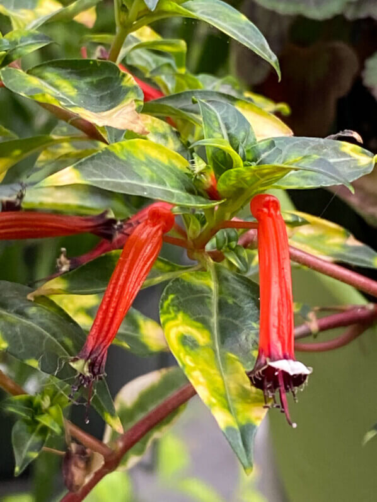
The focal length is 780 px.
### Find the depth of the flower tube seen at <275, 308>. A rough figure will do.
0.09 meters

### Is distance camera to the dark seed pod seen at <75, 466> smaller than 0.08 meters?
no

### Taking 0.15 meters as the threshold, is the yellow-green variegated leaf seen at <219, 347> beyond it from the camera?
no

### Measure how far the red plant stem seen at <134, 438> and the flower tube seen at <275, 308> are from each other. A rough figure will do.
0.04 meters

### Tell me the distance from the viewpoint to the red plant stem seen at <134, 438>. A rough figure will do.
0.12 meters

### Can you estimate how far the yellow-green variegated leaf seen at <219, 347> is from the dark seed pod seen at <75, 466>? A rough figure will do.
0.04 meters

